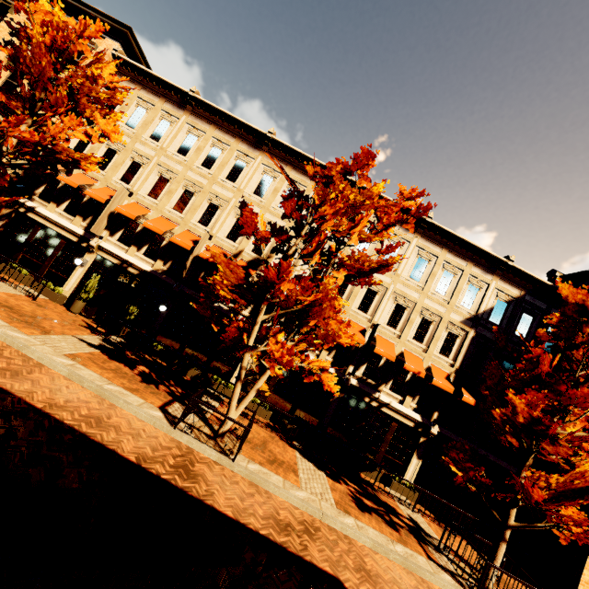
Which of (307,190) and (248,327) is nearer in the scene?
(248,327)

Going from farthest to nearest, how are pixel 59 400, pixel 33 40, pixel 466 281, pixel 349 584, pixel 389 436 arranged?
pixel 466 281 > pixel 389 436 > pixel 33 40 > pixel 59 400 > pixel 349 584

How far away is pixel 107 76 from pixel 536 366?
746 inches

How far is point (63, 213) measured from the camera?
15.9m

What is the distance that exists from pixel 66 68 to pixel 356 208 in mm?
10963

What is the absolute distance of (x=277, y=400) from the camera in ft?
49.9

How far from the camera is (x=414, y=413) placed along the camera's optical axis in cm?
1516

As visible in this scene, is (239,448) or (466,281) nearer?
(239,448)

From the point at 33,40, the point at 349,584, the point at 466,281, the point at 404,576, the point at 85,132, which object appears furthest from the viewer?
the point at 466,281

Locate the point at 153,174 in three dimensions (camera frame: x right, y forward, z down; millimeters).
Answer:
(-7967, 16609, -6774)

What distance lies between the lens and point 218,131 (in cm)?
1705

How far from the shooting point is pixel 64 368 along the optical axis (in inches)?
339

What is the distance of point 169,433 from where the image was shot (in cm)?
844

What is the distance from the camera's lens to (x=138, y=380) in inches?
422

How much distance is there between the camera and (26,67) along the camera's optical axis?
962 centimetres

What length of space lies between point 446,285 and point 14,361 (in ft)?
60.4

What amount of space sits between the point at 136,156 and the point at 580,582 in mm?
27069

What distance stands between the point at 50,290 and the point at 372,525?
17.3 metres

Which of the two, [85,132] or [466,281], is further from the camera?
[466,281]

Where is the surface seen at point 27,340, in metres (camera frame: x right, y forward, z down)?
(-8.27, 9.11, 1.41)

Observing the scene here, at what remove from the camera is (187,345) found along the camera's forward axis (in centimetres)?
1538

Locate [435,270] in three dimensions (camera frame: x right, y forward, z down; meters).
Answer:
(7.89, 16.45, -1.36)

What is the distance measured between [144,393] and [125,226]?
402 inches
